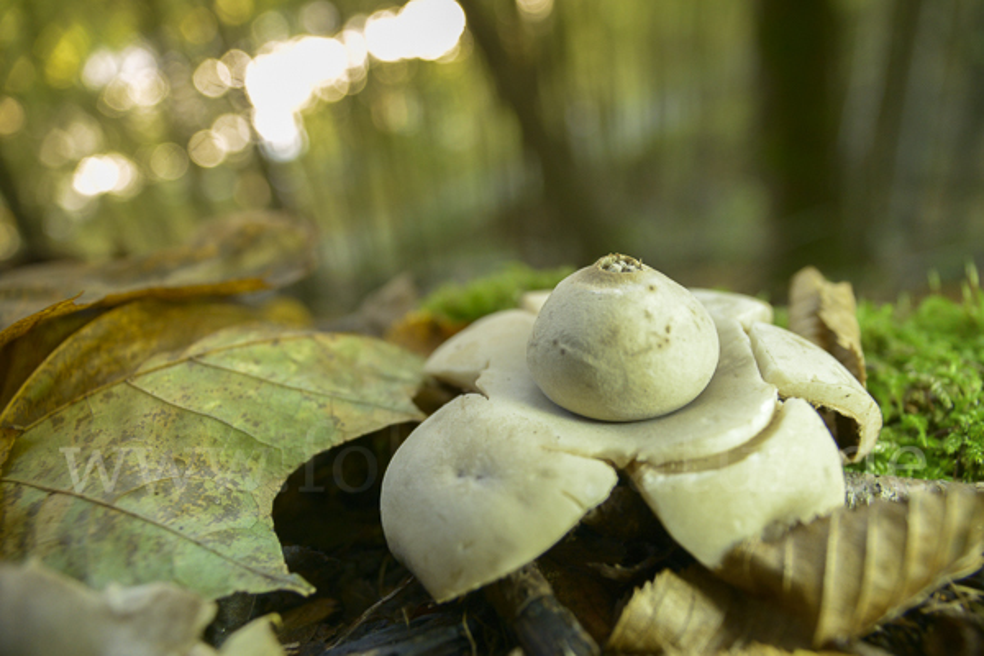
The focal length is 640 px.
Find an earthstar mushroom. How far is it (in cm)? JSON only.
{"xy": [573, 461], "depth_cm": 10.1}
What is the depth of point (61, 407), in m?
0.121
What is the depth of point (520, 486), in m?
0.098
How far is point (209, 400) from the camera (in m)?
0.125
